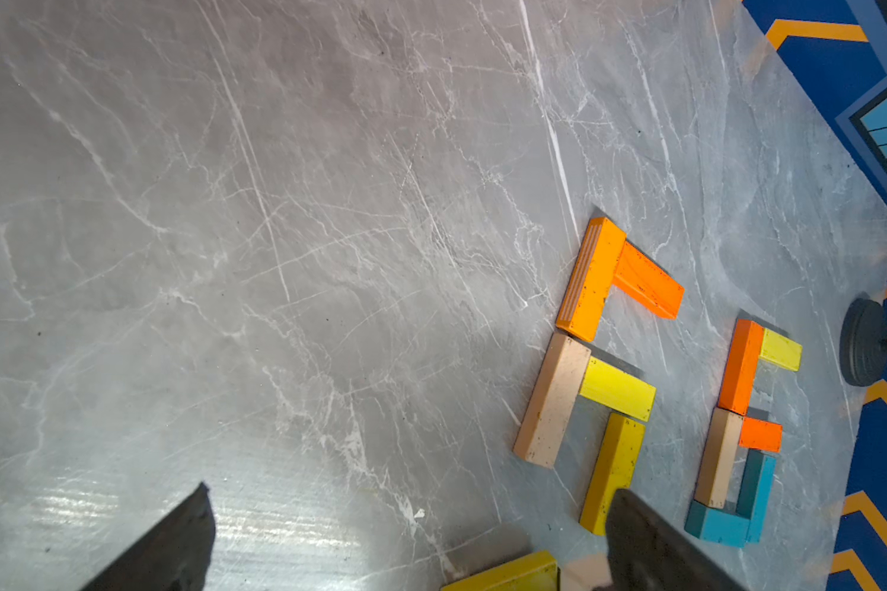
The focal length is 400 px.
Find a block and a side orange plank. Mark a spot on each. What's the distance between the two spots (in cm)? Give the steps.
Block: at (566, 356), depth ≈ 29.2 cm
Side orange plank: at (744, 354), depth ≈ 40.5 cm
Difference in the image plane ≈ 22.5 cm
Depth difference = 40.5 - 29.2 = 11.3 cm
Total distance = √(difference in the image plane² + depth difference²) = √(22.5² + 11.3²) = 25.2 cm
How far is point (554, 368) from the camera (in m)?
0.288
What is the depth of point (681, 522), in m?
0.393
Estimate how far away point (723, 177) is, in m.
0.396
